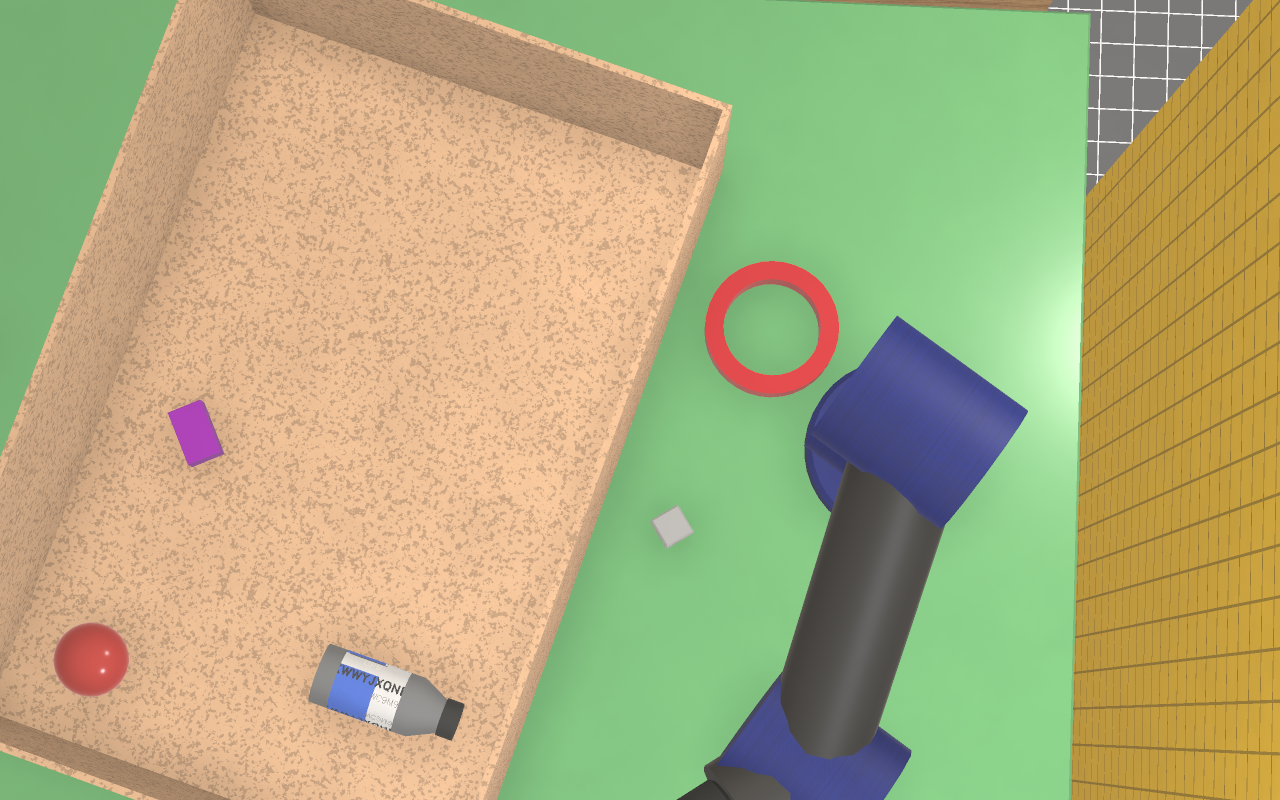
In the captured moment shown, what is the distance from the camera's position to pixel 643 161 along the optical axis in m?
2.078

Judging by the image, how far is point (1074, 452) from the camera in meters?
2.053

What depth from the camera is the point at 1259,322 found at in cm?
200.4

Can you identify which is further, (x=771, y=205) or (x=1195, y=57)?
(x=1195, y=57)

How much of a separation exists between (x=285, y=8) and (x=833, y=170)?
0.450 m

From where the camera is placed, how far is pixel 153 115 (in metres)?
1.894

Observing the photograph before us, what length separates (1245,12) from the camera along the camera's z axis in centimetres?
210.2

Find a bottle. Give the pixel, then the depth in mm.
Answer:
(383, 695), 1979 mm

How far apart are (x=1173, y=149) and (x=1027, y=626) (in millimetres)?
557

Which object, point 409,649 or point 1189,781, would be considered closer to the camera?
point 409,649

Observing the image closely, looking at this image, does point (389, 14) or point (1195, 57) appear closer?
point (389, 14)

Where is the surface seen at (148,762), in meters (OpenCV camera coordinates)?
(-0.380, 0.280, 2.019)

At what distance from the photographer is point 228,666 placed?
2028 mm

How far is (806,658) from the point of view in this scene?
1887 millimetres

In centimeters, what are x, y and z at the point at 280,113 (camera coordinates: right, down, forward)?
(-28.7, -22.8, 208.2)

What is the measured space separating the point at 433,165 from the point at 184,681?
45.0 centimetres

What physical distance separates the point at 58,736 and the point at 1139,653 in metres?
0.999

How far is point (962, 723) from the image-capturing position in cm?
202.7
